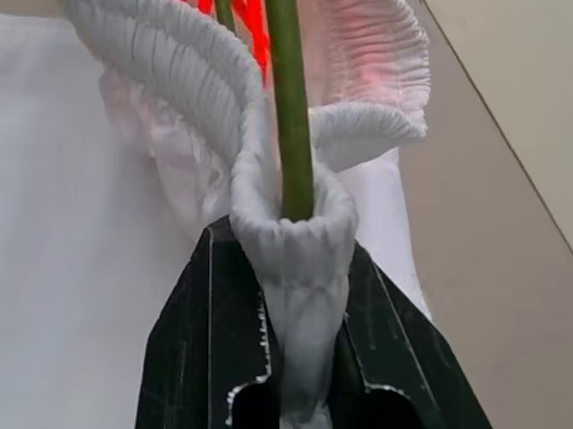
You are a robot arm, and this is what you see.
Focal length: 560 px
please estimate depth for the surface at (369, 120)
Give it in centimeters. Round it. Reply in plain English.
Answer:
The estimated depth of the surface at (369, 120) from the camera is 11cm.
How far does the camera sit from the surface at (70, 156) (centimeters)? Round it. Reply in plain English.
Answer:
Measured from the camera, the surface at (70, 156) is 23cm away.
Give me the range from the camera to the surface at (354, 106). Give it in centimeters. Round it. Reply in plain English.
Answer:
From the lens, the surface at (354, 106) is about 10cm away.
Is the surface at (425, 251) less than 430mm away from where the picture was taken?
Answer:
Yes
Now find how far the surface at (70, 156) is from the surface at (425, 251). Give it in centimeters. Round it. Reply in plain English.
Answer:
Going straight from the surface at (425, 251) to the surface at (70, 156) covers 17cm.
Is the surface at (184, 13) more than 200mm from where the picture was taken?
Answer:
No
